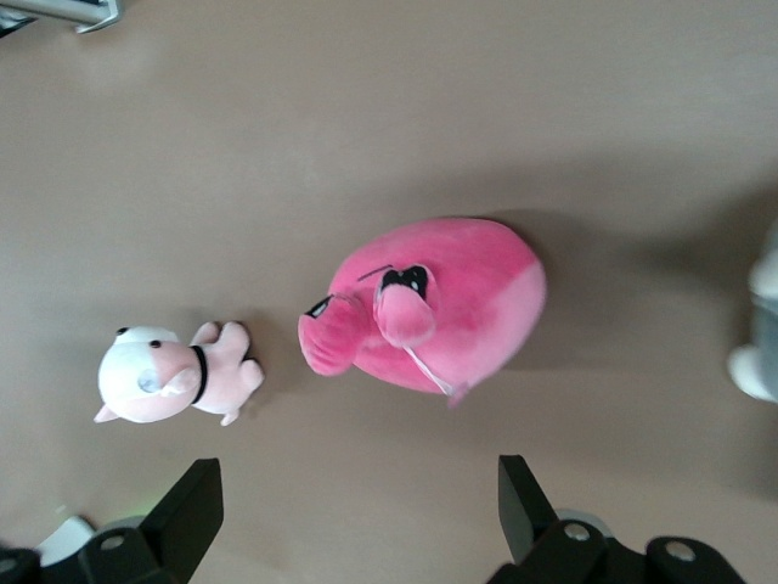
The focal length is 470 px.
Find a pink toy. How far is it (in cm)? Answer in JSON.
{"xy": [435, 303], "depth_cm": 30.7}
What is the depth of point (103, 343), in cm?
81.6
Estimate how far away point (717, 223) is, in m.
0.350
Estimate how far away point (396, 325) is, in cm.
28.2
